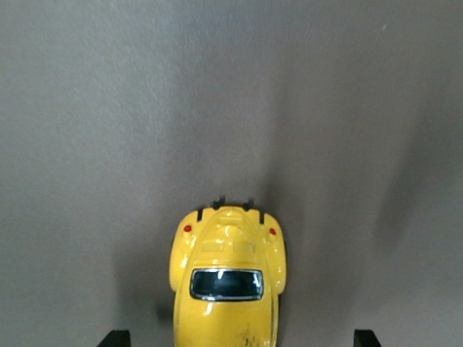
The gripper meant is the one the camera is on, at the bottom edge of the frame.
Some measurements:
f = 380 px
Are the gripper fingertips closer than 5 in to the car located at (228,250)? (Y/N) Y
